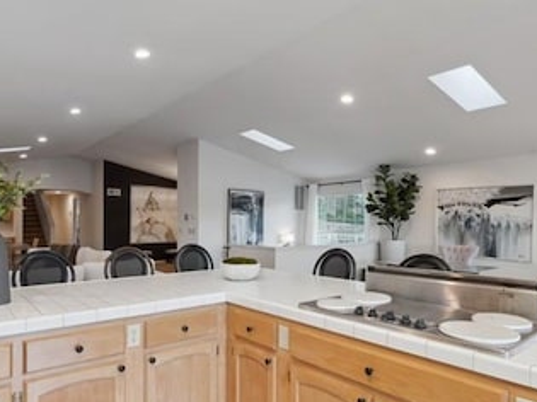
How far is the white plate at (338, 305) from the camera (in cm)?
193.1
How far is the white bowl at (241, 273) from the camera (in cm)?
281.8
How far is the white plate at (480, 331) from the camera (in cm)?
147.1
